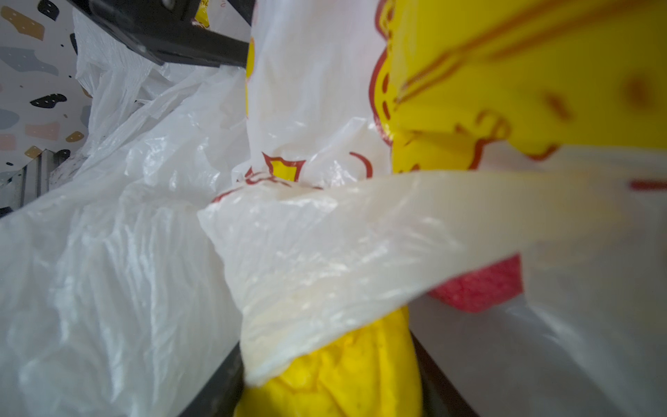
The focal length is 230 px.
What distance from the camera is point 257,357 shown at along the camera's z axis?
67 millimetres

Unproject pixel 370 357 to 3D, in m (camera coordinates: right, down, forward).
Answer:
(0.011, 0.038, 0.064)

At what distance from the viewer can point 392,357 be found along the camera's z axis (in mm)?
64

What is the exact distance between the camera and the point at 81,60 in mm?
329

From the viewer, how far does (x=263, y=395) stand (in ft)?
0.21

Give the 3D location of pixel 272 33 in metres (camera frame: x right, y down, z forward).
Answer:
(-0.022, -0.064, 0.092)

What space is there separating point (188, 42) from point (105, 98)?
0.32 metres

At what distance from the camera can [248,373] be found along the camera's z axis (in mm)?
66

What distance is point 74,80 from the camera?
1.322 ft

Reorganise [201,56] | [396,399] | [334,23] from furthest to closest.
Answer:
[201,56] → [334,23] → [396,399]

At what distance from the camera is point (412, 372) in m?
0.06

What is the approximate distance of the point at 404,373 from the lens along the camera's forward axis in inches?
2.46

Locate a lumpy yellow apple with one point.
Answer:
[343, 372]

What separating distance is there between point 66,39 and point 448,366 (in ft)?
2.10

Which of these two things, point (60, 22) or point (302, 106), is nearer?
point (302, 106)

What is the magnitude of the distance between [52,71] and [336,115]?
1.864ft

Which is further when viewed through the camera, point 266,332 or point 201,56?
point 201,56
